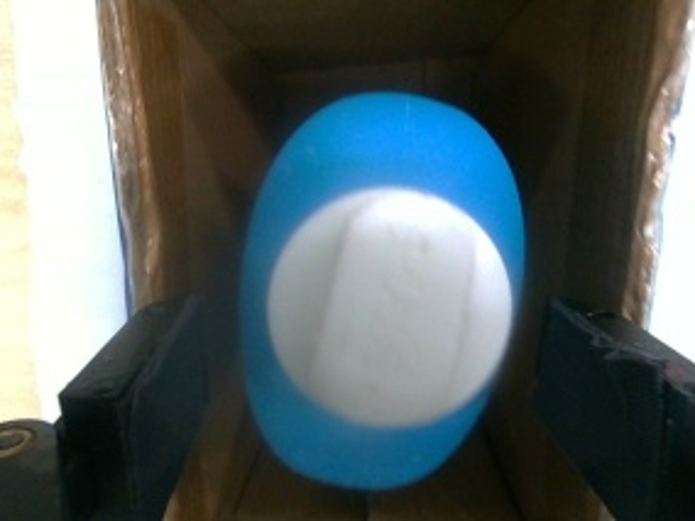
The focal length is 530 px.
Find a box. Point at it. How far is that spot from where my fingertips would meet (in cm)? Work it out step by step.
Where the fingertips would meet: pixel (364, 329), depth ≈ 11.4 cm
Box: pixel (561, 69), depth ≈ 13.0 cm
Ahead = object depth - fingertip depth = 13.0 - 11.4 = 1.6 cm
Right of the fingertips ≈ 5.0 cm
Down from the fingertips ≈ -6.3 cm
Distance = √(ahead² + right² + down²) = √(1.6² + 5.0² + (-6.3)²) = 8.2 cm
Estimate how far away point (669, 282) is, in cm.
25.2
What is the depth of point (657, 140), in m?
0.091
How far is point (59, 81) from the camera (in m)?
0.268
